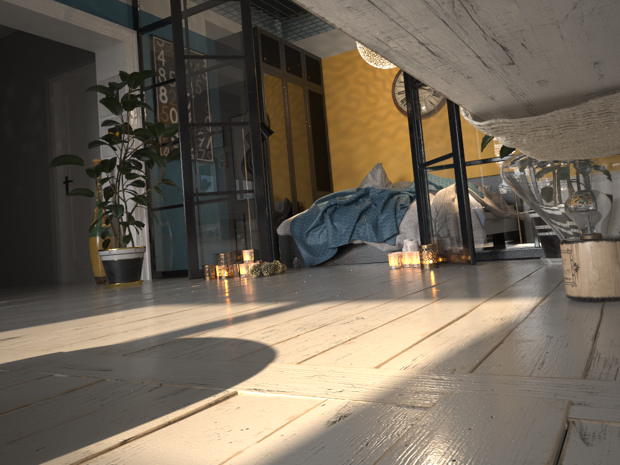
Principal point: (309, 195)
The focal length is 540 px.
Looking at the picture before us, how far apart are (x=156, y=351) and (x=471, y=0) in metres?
1.15

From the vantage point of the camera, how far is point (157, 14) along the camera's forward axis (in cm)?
501

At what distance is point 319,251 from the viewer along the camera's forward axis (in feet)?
14.8

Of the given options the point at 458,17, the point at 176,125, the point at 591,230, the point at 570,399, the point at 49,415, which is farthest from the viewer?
the point at 176,125

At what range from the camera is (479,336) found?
1105mm

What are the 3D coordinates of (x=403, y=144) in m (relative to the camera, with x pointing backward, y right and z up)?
(-6.54, 1.14, 0.63)

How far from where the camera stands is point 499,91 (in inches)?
20.9

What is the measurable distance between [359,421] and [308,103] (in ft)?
20.3

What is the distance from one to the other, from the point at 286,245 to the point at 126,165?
1520 mm

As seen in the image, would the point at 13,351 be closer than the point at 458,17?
No

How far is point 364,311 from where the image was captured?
1.60 meters

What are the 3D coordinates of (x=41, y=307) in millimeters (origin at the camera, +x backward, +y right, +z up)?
(-2806, -1407, -584)

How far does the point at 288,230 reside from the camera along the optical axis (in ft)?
15.5

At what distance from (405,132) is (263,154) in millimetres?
1849

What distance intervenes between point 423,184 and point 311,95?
3.51m

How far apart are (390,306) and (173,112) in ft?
12.1

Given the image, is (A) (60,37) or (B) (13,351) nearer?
(B) (13,351)

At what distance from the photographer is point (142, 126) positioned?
5.05 metres

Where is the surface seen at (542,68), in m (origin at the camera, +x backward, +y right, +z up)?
(-0.46, 0.20, 0.11)

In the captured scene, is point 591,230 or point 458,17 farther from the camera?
point 591,230

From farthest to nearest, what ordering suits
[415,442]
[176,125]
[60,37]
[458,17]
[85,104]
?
[85,104], [60,37], [176,125], [415,442], [458,17]

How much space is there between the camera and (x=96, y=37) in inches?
191

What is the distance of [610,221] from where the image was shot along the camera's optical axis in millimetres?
1364
